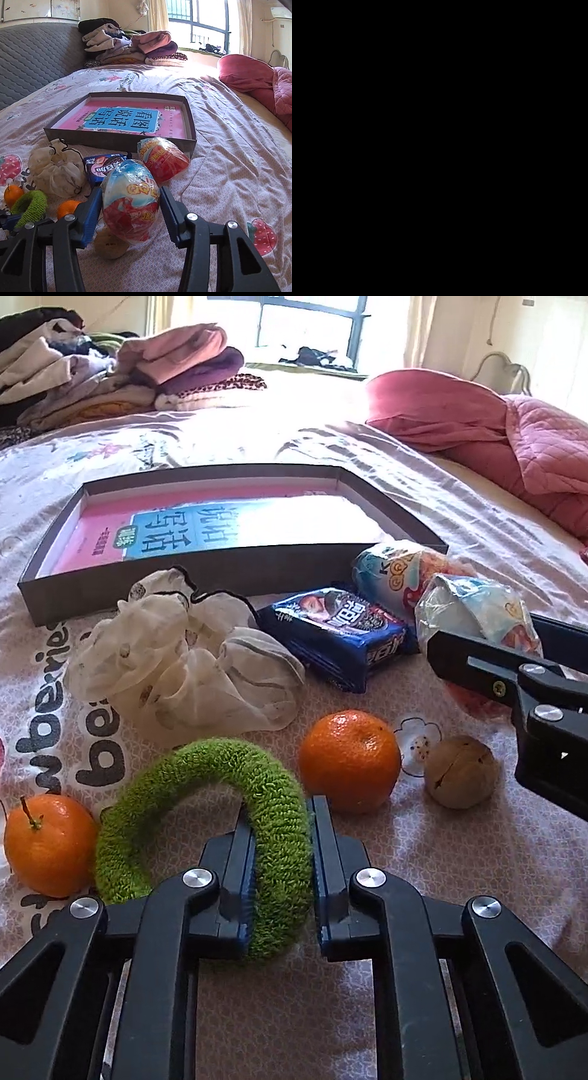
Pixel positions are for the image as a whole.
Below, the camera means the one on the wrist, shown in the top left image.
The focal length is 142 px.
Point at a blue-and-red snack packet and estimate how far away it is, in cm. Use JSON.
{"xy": [131, 199], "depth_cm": 9.6}
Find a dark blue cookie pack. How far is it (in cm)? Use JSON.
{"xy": [105, 167], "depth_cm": 17.6}
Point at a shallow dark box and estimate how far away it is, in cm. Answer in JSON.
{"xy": [119, 139], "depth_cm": 22.8}
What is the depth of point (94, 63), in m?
1.140
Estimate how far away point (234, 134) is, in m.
0.262
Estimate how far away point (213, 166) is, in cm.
19.8
